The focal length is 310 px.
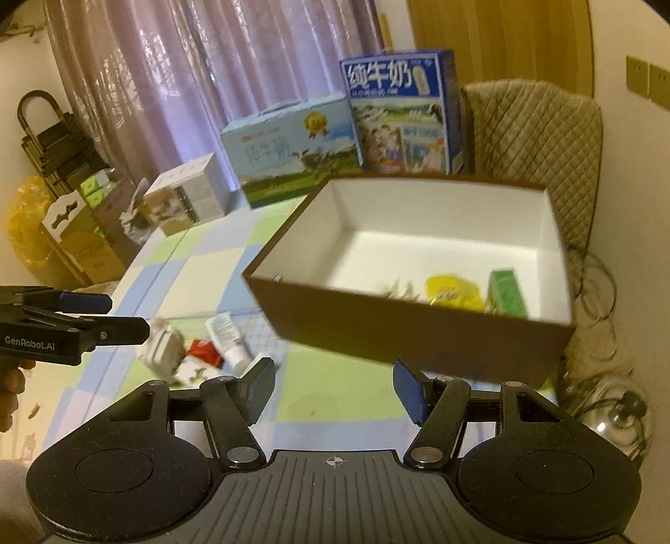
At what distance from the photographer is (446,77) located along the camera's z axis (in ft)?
1.48

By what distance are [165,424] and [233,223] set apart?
67.7 cm

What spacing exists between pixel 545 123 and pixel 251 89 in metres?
1.34

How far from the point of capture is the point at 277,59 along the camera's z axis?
120.4cm

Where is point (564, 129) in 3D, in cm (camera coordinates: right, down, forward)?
(57.6, -40.2, 54.8)

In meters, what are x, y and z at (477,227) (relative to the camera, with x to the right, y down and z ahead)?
(0.220, -0.096, 0.440)

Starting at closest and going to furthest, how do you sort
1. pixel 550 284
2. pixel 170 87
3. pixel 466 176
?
pixel 550 284, pixel 466 176, pixel 170 87

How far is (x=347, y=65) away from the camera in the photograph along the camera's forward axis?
53.3 cm

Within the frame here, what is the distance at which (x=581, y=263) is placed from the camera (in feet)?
2.41

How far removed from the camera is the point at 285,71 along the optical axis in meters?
1.26

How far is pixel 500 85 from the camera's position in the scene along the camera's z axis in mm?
525

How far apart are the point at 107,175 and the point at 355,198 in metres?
1.47

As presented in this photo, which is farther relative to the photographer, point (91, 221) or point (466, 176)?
point (91, 221)

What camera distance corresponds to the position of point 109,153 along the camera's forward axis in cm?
148.3

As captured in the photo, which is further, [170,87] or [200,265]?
[170,87]

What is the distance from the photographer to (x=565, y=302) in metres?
0.24

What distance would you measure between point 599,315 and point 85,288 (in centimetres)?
205.6

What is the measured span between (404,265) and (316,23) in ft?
4.36

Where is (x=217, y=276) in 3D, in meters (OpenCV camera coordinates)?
(-0.219, -0.025, 0.559)

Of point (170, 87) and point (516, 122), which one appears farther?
point (170, 87)

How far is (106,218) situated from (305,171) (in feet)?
3.30

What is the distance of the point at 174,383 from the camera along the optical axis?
395mm

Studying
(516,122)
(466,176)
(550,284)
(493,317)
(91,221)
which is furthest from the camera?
(91,221)
